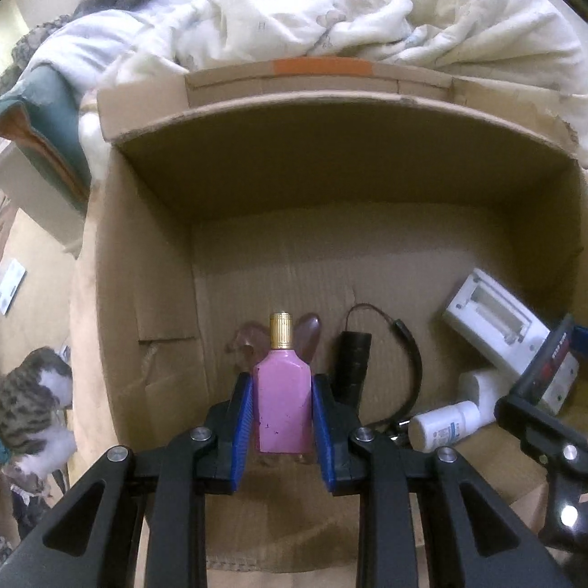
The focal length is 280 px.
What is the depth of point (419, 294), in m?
0.180
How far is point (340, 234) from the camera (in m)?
0.184
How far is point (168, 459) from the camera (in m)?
0.063
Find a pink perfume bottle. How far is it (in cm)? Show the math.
Pixel: (283, 399)
Endpoints: (255, 384), (311, 382)
Apparent size = sqrt((311 - 255)**2 + (384 - 382)**2) = 56 px
Physical size ~ 2.3 cm
Depth = focal length * physical size / apparent size = 280 * 2.3 / 56 = 11.5 cm
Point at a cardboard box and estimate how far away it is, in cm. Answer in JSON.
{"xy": [243, 205], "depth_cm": 16.9}
